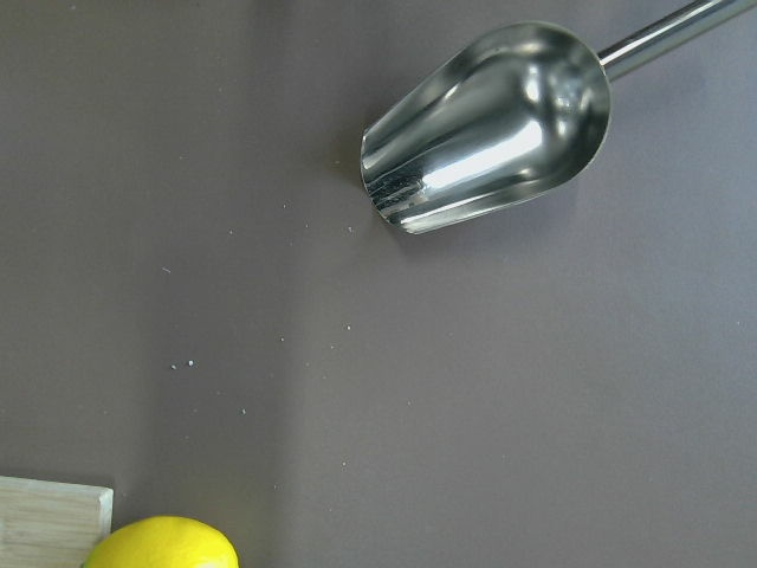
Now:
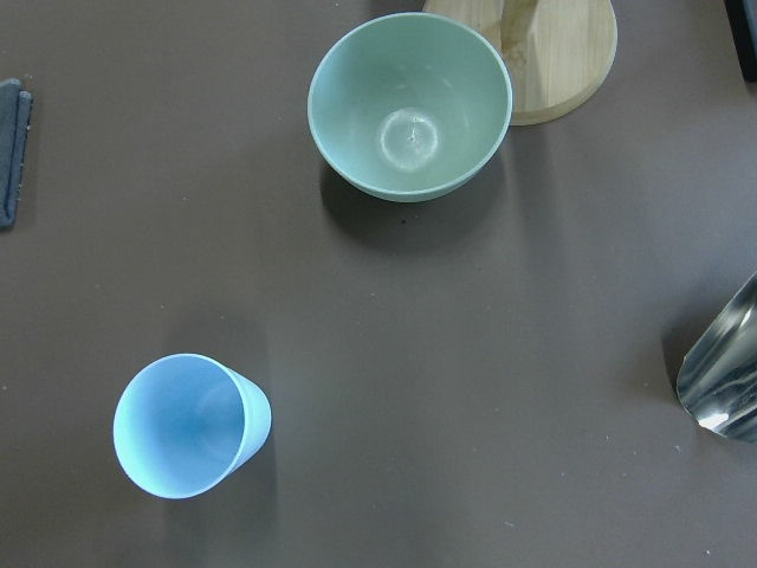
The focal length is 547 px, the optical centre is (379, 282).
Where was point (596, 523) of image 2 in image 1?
[252, 284]
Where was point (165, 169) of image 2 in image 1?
out of view
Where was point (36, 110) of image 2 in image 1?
out of view
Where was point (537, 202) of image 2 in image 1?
out of view
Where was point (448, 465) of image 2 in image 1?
[118, 203]
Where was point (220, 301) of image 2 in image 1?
out of view
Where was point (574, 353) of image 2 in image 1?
[273, 115]
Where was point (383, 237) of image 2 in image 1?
out of view
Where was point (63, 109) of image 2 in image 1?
out of view
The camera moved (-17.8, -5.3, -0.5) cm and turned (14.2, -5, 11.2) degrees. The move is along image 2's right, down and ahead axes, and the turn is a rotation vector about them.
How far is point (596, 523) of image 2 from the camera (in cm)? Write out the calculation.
Same point in image 1: (252, 284)
Lens distortion: small
Without the rotation = (252, 284) rotated by (-14.2, 5, -11.2) degrees = (314, 441)
Parallax in x = 314 − 596 = -282 px
Pixels from centre = 314 − 379 = -65 px
Depth = (focal length × move right − pixels from centre × move ahead) / parallax = (547 × (-17.8) − (-65) × (-0.5)) / (-282) = (-9736.6 − 32.5) / (-282) = -9769.1 / (-282) = 34.6 cm
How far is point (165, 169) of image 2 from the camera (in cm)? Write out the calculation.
Same point in image 1: out of view, so can't triangulate
Depth by eye ≈ 42.7 cm
